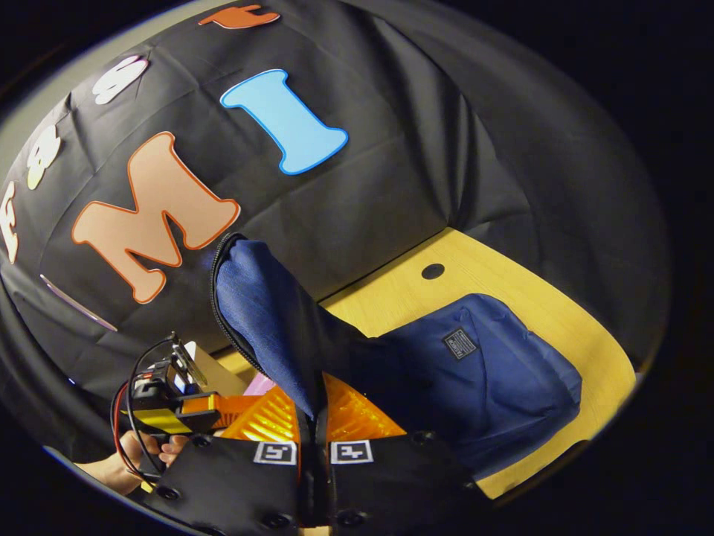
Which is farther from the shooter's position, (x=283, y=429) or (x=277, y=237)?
(x=277, y=237)

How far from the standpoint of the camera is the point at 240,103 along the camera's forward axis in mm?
312

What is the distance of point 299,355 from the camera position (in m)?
0.108

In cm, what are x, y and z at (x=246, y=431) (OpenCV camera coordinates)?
(-4.0, 7.4, 6.5)

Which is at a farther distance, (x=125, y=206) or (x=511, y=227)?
(x=511, y=227)

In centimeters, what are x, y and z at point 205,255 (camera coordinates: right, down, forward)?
(-32.2, -3.2, 43.6)

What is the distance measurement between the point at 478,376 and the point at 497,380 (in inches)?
1.05

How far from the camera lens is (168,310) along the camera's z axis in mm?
455

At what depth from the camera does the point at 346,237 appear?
0.542 metres

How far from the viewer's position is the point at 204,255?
0.435 m

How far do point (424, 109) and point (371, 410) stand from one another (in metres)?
0.636

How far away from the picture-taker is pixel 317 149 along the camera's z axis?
1.369ft

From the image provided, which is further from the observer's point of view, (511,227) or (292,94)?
(511,227)

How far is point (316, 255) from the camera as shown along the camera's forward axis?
537 millimetres

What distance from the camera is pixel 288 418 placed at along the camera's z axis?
0.080m

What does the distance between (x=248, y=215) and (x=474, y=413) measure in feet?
1.711

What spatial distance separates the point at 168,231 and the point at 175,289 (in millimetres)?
166
